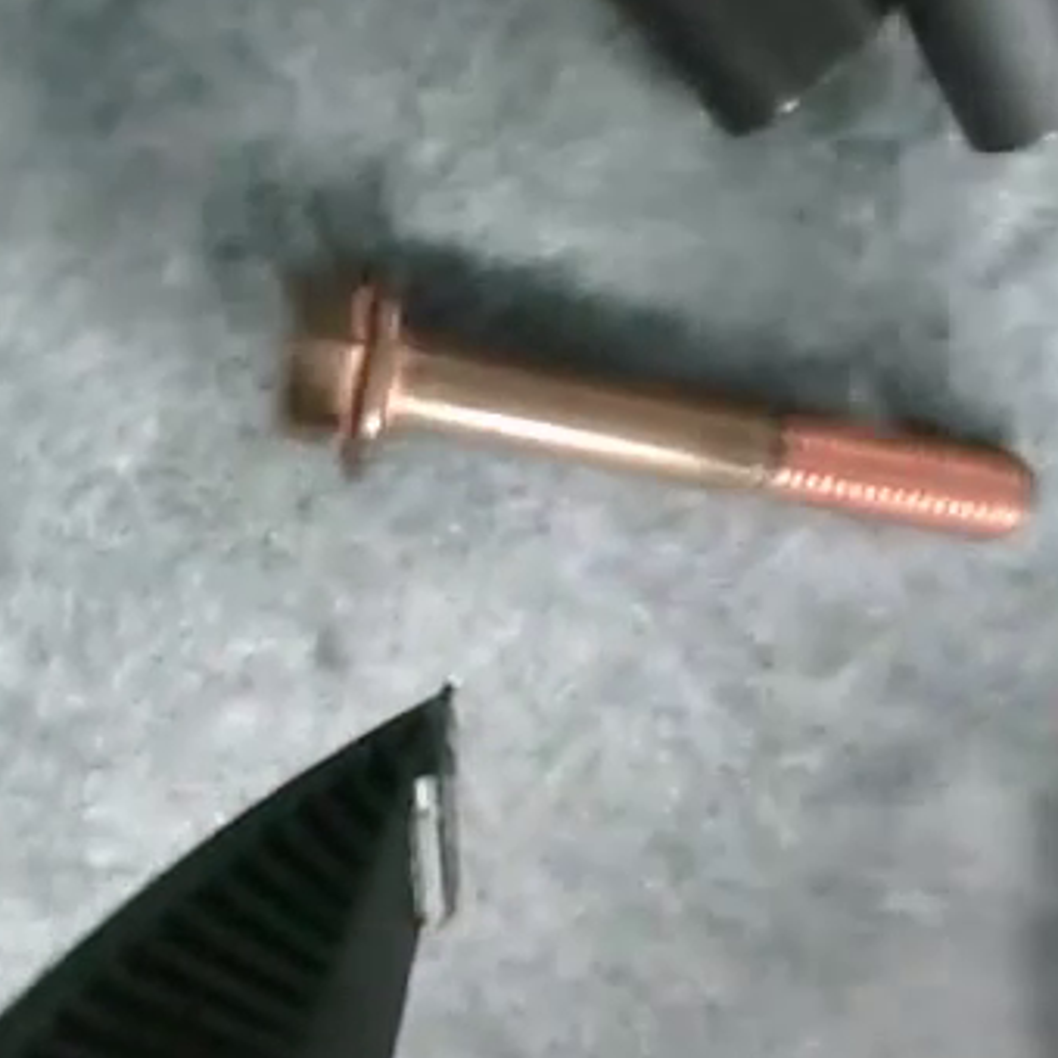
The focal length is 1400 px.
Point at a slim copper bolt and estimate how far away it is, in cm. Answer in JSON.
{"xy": [365, 381], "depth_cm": 12.9}
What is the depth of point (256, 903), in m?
0.104
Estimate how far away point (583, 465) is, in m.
0.145
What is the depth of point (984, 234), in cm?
13.8
